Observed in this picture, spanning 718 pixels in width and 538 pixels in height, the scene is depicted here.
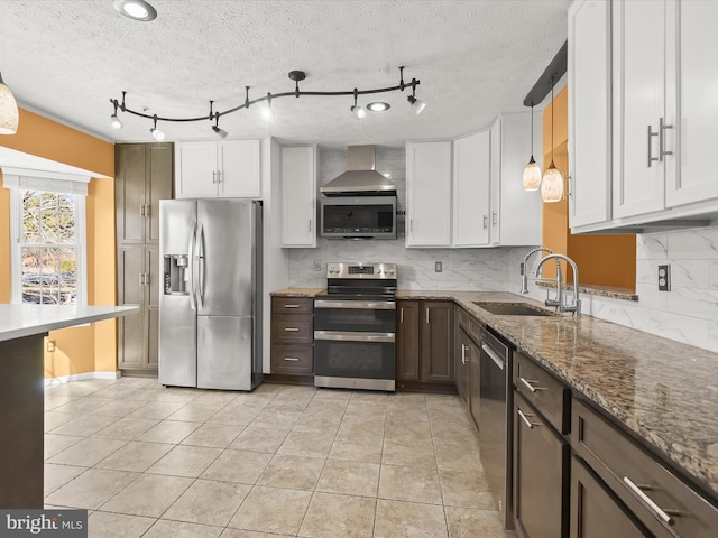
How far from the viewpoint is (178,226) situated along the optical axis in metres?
3.66

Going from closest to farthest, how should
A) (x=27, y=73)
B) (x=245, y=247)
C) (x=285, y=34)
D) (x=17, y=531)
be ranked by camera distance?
(x=17, y=531) → (x=285, y=34) → (x=27, y=73) → (x=245, y=247)

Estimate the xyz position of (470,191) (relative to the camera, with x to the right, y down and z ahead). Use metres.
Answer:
(1.08, -0.75, 3.62)

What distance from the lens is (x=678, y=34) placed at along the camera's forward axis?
1.08 meters

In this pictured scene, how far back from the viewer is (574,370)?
1099 mm

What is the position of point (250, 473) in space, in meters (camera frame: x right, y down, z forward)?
(-0.64, 1.22, 2.23)

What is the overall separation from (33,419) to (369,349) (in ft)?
8.18

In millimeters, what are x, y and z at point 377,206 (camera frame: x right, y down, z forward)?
(191, -642, 3857)

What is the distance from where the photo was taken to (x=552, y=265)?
2.91m

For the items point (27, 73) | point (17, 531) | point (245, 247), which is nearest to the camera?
point (17, 531)

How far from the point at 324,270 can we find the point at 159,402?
2072 mm

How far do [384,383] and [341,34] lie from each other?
9.34ft

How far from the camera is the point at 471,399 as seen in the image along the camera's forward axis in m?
2.72

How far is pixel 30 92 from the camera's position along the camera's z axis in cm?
280

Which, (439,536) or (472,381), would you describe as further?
(472,381)

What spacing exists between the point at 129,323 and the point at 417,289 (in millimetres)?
3131

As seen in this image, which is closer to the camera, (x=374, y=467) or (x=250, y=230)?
(x=374, y=467)

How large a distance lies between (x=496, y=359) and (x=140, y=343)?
3710 millimetres

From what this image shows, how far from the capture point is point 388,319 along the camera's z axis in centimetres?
356

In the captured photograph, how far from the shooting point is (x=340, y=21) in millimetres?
1948

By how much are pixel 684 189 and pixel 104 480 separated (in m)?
3.00

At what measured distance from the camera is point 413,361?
358 centimetres

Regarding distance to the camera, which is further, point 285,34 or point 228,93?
point 228,93
